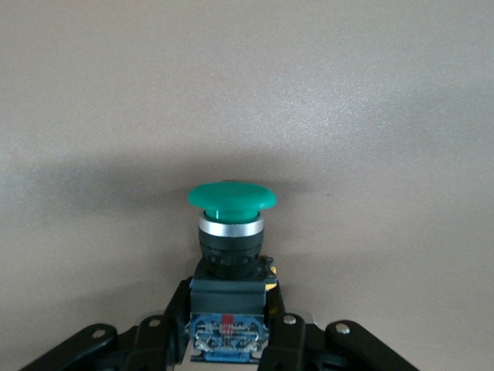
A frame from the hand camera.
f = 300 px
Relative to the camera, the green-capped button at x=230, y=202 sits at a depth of 5 inches.
